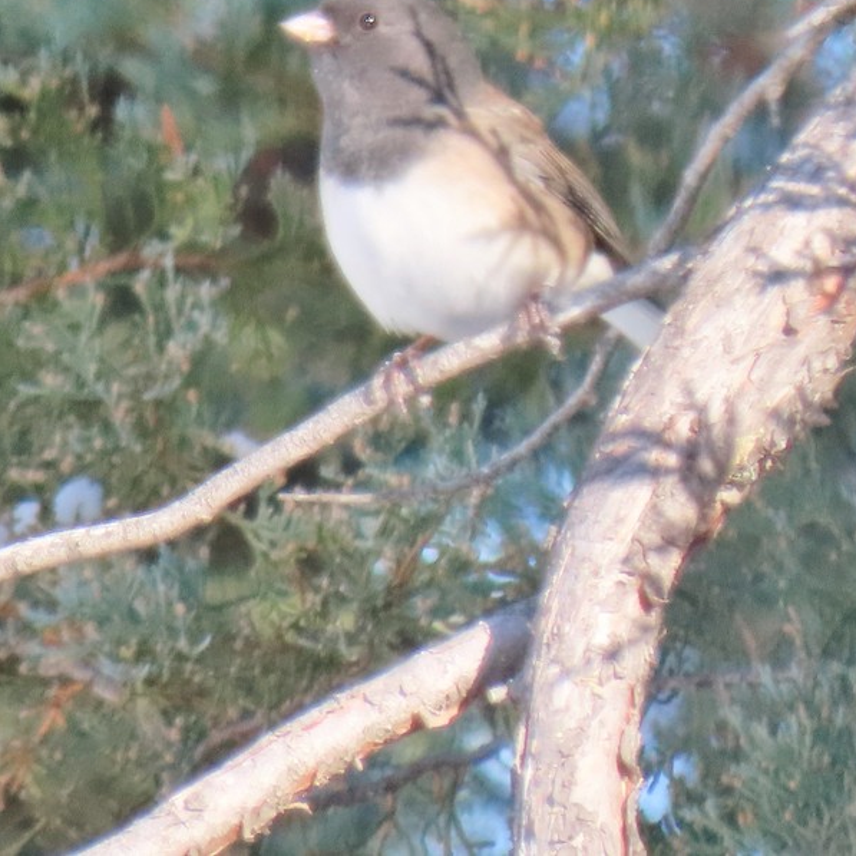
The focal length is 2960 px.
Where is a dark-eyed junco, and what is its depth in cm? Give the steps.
Position in the image: (445, 177)
Opposite edges: (317, 7), (637, 346)
Apparent size = √((637 - 317)² + (346 - 7)²) = 466 px
Actual size ≈ 12.3 cm
Depth = focal length · actual size / apparent size = 2960 · 12.3 / 466 = 78.1 cm
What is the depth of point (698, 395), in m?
0.574
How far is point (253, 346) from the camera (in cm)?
80.5
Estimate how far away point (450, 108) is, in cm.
79.9
